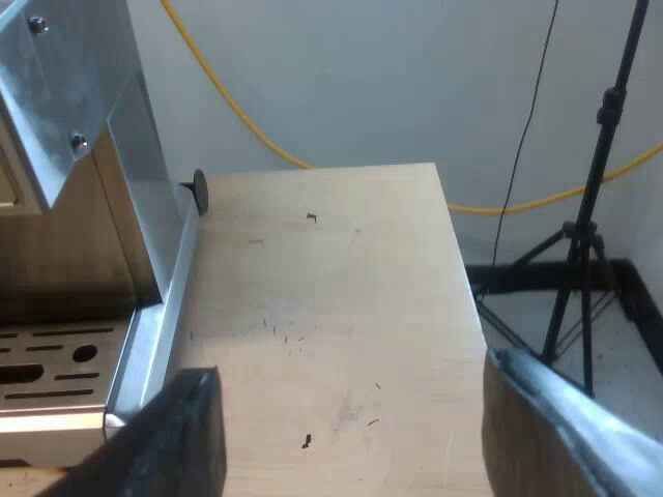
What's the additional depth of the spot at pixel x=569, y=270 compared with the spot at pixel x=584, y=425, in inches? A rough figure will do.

Roughly 54 in

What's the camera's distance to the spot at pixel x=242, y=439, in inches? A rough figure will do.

Roughly 20 in

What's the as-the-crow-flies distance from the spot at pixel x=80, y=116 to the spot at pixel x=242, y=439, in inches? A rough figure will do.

Roughly 11 in

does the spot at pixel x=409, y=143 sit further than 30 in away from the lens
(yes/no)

Yes

